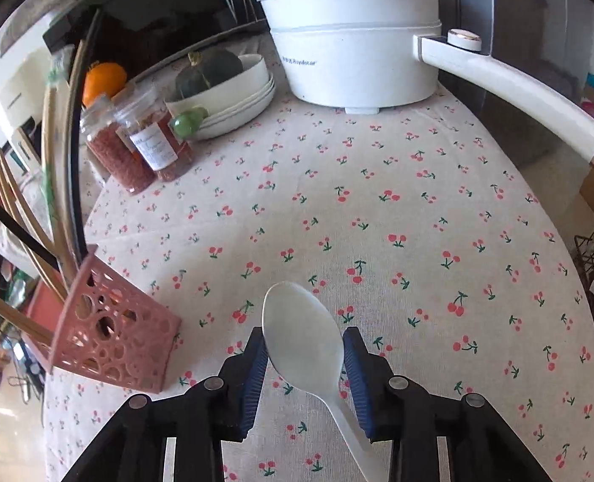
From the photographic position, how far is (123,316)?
0.440 ft

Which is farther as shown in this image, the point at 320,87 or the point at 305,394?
the point at 320,87

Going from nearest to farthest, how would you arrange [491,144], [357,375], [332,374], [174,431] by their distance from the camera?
1. [174,431]
2. [357,375]
3. [332,374]
4. [491,144]

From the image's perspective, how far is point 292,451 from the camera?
0.383ft

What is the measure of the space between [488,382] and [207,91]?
37.8cm

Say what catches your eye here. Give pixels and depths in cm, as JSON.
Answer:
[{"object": "white electric pot", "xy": [356, 56], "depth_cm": 21.9}, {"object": "cherry-print tablecloth", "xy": [411, 225], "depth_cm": 18.9}, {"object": "white plastic spoon", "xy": [301, 335], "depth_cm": 11.6}, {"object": "pink perforated utensil holder", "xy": [111, 330], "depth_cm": 12.4}]

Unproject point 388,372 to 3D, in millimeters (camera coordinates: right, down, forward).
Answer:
(33, 47, 81)

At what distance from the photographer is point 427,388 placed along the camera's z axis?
0.397 ft

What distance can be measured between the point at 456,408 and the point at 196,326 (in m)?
0.178

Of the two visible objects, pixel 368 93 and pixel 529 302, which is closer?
pixel 529 302

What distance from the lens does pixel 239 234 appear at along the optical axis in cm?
22.2

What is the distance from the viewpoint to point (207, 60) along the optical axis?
27.7 centimetres

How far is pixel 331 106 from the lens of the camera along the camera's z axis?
29.1cm

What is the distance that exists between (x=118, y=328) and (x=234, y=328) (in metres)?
0.082

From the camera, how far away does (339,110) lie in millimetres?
305

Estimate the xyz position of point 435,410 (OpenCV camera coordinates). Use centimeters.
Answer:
(4.4, 5.2, 6.0)

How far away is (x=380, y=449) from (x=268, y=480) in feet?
0.234

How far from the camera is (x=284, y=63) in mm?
280
